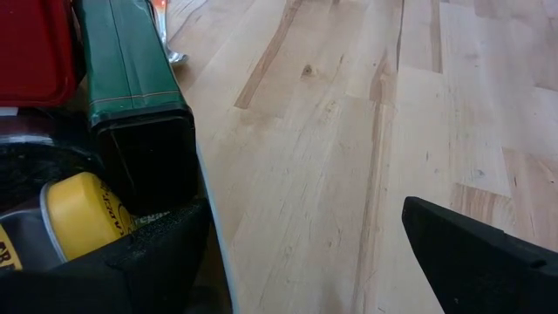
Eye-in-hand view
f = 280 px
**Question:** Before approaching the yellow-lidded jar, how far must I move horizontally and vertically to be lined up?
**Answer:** Translate 2.5 inches to the left and 0.8 inches up.

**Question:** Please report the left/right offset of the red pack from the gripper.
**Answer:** Roughly 3.3 inches to the left.

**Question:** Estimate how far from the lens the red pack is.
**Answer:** 3.3 inches from the camera.

